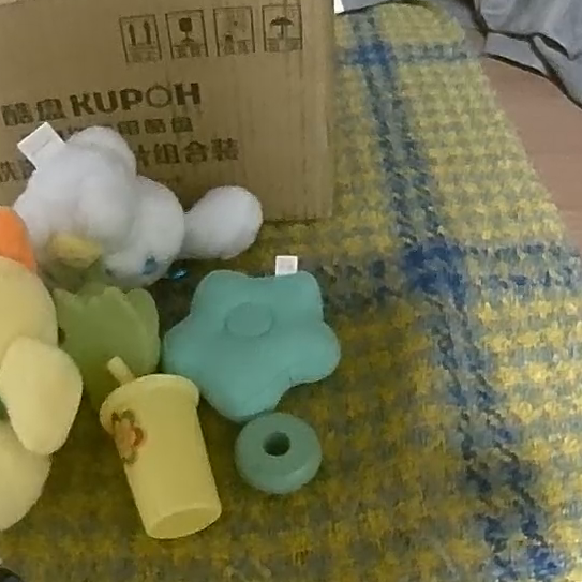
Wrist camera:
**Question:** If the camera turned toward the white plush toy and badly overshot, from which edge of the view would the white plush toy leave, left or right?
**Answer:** Right

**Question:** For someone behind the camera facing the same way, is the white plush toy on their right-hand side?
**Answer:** No

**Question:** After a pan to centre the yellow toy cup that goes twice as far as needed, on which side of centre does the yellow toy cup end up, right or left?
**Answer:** Right

